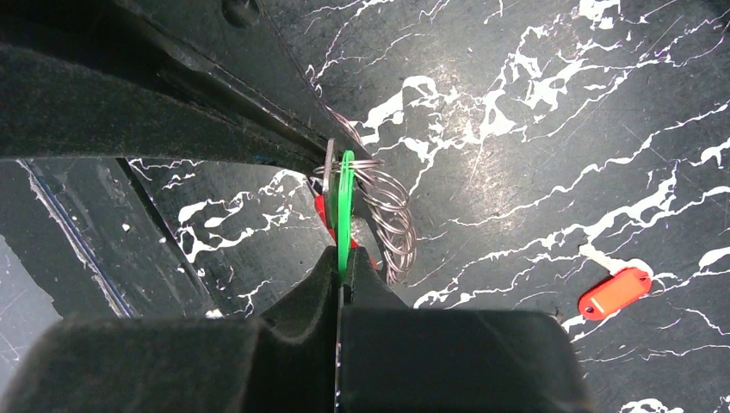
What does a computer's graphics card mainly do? It produces the images that are shown on the screen.
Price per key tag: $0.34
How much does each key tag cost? $0.34 each
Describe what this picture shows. A black gripper holds a thin green item beside a coil of metal wire, above a black surface with white marble-like veins where a red tag lies off to the right.
Estimate depth: point column 323, row 65. Reply in plain English. The z-distance from the camera to point column 323, row 65 is 237 millimeters.
Given the coil at column 392, row 224 and point column 585, row 309, return the one closer to the camera. Reply in plain English. Of the two, the coil at column 392, row 224 and point column 585, row 309, the one nearest the camera is the coil at column 392, row 224.
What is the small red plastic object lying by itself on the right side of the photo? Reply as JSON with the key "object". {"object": "key tag"}
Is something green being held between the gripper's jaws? Yes, the jaws are holding something thin and green.
